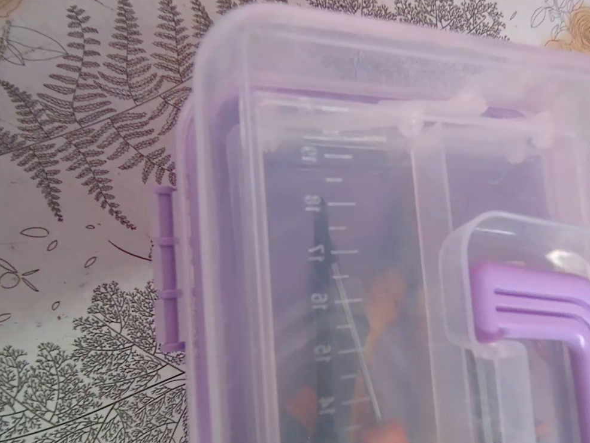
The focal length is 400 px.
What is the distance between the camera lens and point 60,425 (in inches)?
7.40

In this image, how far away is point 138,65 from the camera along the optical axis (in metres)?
0.22

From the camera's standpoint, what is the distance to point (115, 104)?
0.22 m

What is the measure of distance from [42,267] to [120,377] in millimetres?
56

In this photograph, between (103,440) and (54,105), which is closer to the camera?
(103,440)

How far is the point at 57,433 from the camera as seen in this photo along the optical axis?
0.19 metres

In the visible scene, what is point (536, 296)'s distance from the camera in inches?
3.85

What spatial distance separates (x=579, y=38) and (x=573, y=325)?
27.5 cm

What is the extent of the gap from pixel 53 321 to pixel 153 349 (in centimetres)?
4.1

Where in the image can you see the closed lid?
(439, 71)

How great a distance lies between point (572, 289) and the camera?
98 mm

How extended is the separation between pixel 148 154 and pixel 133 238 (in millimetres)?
39

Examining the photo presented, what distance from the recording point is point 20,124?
0.21 meters

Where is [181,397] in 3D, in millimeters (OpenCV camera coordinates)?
(-51, 78, 195)

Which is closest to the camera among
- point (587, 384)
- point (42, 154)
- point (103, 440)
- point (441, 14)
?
point (587, 384)

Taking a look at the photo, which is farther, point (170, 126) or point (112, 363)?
point (170, 126)

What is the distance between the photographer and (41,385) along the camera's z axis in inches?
7.49

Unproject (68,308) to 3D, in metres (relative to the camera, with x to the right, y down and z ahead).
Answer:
(-0.096, 0.037, 0.198)
